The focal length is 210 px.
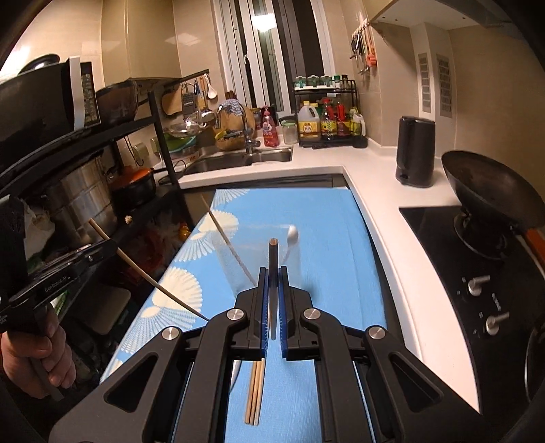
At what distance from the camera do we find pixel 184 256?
555 mm

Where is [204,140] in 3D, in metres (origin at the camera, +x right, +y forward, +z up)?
(-0.490, 1.388, 0.604)

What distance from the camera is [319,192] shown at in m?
0.735

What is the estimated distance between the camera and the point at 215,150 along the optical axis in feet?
4.739

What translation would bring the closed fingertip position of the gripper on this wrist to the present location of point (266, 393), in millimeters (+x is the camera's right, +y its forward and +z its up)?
(-9, 117, -227)

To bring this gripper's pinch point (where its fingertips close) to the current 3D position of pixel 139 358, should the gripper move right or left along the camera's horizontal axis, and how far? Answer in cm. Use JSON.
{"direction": "left", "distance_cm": 4.6}

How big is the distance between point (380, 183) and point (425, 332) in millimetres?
558

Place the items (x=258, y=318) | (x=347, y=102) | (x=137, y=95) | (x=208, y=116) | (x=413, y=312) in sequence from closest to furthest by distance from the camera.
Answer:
1. (x=258, y=318)
2. (x=413, y=312)
3. (x=137, y=95)
4. (x=347, y=102)
5. (x=208, y=116)

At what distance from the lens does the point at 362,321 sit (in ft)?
1.066

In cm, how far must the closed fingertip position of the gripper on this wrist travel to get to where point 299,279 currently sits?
25.4

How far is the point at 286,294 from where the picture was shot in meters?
0.094

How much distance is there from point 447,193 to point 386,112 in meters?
0.478

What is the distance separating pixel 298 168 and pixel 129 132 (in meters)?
0.737

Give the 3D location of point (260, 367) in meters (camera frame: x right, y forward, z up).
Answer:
(-0.019, 0.283, -0.236)

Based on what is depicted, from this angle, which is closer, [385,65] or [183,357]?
[183,357]

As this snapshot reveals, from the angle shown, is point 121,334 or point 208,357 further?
point 121,334

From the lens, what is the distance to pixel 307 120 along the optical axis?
111.8cm

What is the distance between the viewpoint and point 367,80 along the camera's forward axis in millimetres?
830

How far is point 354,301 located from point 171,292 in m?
0.411

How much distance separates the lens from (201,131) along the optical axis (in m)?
1.234

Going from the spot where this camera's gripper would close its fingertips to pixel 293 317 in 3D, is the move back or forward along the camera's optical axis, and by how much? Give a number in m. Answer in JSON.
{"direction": "back", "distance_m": 0.049}

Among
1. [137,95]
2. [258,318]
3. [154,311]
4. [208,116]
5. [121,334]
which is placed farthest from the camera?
[208,116]

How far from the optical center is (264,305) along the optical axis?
0.086 metres

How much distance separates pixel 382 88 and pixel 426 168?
45.5 centimetres

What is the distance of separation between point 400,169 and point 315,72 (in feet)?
3.304

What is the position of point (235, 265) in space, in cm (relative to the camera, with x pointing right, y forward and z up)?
(-6.5, 36.6, -7.5)
